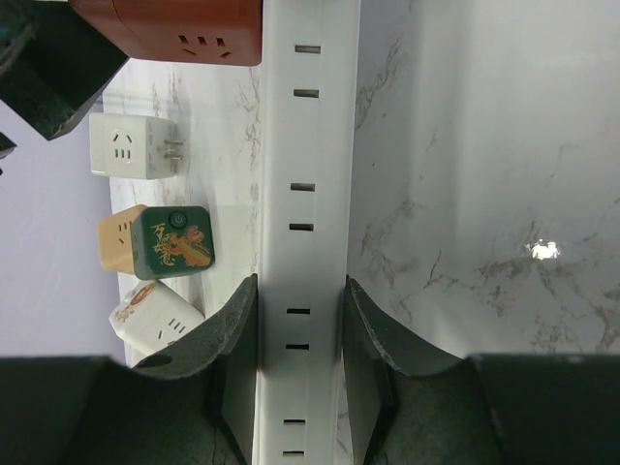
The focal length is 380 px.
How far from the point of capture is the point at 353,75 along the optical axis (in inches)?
4.66

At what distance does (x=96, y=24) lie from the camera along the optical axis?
0.124m

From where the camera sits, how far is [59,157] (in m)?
0.817

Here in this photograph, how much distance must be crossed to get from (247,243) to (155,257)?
3.58 inches

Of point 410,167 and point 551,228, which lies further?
point 410,167

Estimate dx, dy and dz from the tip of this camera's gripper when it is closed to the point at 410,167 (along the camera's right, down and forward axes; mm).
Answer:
(43, -47, 2)

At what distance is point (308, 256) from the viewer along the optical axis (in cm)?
12.5

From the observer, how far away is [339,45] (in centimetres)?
11.6

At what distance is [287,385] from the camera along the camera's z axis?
132 millimetres

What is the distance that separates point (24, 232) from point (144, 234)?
2.080 ft

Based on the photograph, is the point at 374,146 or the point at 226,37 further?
the point at 374,146

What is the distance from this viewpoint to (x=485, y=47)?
0.403 feet

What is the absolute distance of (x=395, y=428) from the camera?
6.2 centimetres

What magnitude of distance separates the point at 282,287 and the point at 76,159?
2.918ft

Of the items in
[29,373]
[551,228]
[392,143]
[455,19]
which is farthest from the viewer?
[392,143]

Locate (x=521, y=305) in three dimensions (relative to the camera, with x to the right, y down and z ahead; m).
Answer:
(0.067, 0.023, 0.118)

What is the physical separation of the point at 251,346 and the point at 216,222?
0.223 metres

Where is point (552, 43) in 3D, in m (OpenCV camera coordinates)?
(0.070, -0.054, 0.107)

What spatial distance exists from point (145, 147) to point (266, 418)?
0.295 metres

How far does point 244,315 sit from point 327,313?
35 millimetres

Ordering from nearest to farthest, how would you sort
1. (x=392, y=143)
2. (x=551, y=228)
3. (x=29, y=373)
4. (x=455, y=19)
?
1. (x=29, y=373)
2. (x=551, y=228)
3. (x=455, y=19)
4. (x=392, y=143)

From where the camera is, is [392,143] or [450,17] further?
[392,143]

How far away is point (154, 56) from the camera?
0.150 meters

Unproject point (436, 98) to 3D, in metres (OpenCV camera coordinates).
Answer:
(0.047, -0.050, 0.139)

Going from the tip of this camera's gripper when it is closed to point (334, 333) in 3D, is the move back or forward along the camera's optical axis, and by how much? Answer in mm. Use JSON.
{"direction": "back", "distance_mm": 19}

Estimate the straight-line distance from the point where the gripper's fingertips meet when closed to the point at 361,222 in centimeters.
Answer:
4.6

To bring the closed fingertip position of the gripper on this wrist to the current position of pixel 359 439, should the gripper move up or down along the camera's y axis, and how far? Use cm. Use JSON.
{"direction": "down", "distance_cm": 3.3}
